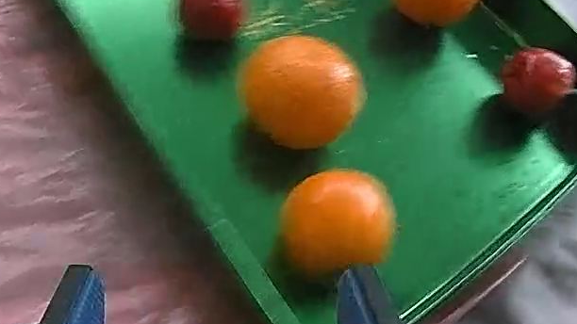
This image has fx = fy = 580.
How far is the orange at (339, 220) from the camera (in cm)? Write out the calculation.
Physical size: about 3.9 cm
Opposite edges: (279, 236), (393, 207)
Apparent size = sqrt((393 - 279)^2 + (236 - 207)^2) = 118 px
Distance from the camera = focal length * physical size / apparent size = 580 * 3.9 / 118 = 19.2 cm
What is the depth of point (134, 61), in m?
0.249
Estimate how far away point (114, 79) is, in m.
0.204
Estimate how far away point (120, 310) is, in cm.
18.2
